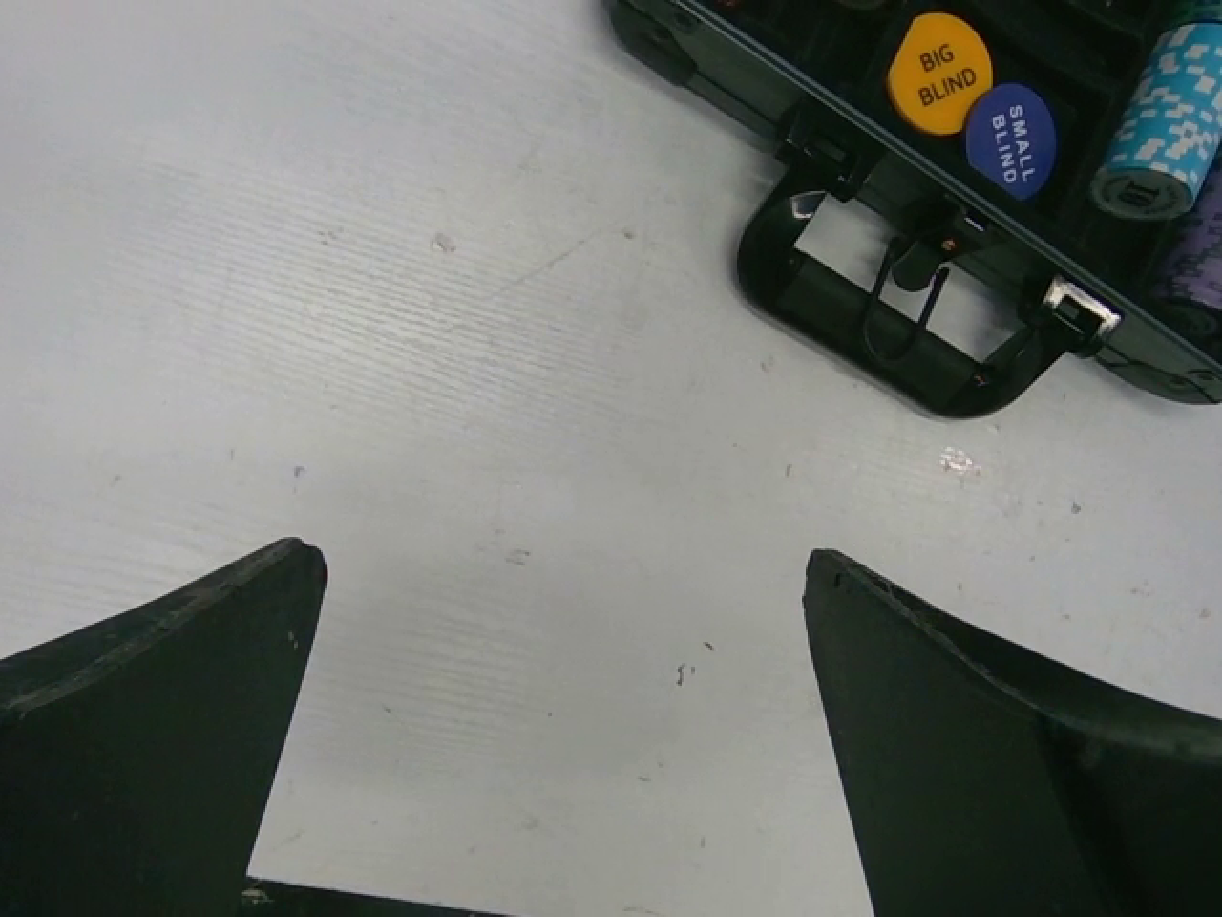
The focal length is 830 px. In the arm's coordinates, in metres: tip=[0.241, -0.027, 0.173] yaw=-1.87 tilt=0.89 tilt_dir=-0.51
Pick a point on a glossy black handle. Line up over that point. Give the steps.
Glossy black handle: pixel (959, 386)
Going straight down, the gripper lands at: (464, 503)
Gap right in the picture ~ 0.198 m
Gap up in the picture ~ 0.046 m
Picture right, in the arm's axes = (cos(yaw), sin(yaw)) = (cos(-1.87), sin(-1.87)) = (-0.295, -0.956)
Picture up, in the arm's axes = (-sin(yaw), cos(yaw)) = (0.956, -0.295)
Move = gap right * picture right + gap up * picture up = 0.198 * (-0.295, -0.956) + 0.046 * (0.956, -0.295) = (-0.014, -0.203) m
New position = tip + move = (0.241, -0.027) + (-0.014, -0.203) = (0.227, -0.230) m
Length of the move = sqrt((-0.014)**2 + (-0.203)**2) = 0.203 m
Lined up before moving (within 0.02 m)? 0.203 >= 0.02, so no
